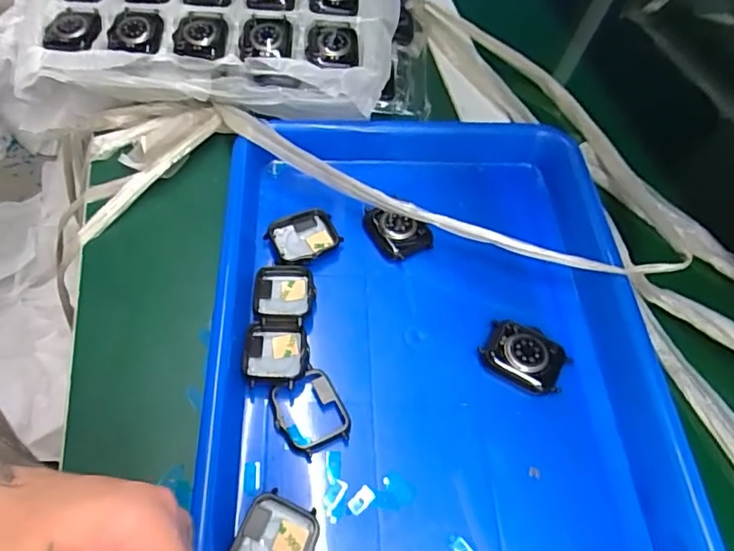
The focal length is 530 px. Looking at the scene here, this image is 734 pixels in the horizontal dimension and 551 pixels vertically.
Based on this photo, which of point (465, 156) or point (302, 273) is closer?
point (302, 273)

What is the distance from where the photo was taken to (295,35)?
39.7cm

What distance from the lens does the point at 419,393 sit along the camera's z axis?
319 mm

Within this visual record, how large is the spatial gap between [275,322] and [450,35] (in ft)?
1.07

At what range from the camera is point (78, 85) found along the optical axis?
0.37 metres

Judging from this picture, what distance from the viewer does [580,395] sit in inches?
12.98

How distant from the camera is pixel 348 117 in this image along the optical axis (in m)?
0.40

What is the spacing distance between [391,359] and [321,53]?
0.753 feet

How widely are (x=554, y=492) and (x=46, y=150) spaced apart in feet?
4.74

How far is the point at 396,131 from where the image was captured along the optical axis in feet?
1.33

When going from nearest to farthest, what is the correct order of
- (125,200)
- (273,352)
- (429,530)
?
(429,530) → (273,352) → (125,200)

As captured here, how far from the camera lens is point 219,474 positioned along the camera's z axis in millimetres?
287

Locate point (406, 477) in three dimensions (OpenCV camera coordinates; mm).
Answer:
(20, 111, 294)

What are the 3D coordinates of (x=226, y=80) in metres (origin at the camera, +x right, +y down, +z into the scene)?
(-0.104, -0.143, 0.383)

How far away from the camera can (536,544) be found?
0.944 feet

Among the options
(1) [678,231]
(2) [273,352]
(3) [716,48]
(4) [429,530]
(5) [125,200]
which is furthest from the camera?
(3) [716,48]

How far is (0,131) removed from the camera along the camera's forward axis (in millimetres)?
1270

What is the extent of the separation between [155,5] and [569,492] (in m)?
0.43

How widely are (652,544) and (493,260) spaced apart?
7.09 inches

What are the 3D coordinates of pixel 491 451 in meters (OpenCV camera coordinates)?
(0.068, 0.099, 0.309)

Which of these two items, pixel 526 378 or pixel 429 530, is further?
pixel 526 378

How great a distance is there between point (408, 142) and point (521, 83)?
152 mm

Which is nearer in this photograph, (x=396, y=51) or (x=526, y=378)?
(x=526, y=378)
